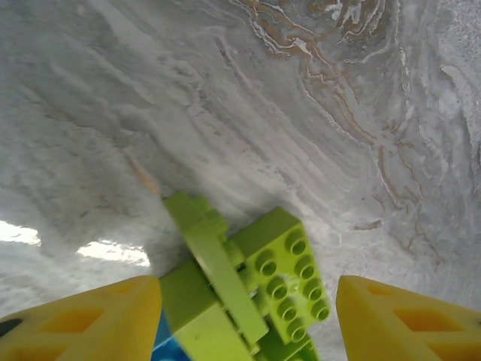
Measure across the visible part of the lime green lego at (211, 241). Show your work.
Actual size ≈ 6.9 cm
Edge pixels: (183, 192), (264, 334)
Size in pixels = √((264 − 183)² + (334 − 192)²) = 163 px
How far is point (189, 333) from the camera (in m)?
0.106
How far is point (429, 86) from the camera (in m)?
0.171
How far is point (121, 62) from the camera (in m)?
0.099
